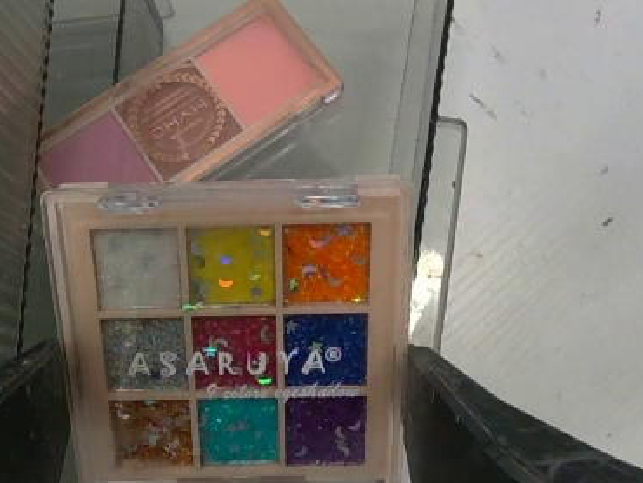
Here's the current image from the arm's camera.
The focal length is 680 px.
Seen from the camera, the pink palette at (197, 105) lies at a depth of 232 millimetres.
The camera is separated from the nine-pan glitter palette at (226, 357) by 143 millimetres.
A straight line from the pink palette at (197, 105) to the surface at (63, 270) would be 110 millimetres long.
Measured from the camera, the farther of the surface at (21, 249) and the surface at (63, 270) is the surface at (21, 249).
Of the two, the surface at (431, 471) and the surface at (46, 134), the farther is the surface at (46, 134).
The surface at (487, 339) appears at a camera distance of 268 millimetres.
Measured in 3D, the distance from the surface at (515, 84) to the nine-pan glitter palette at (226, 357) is 206 millimetres.
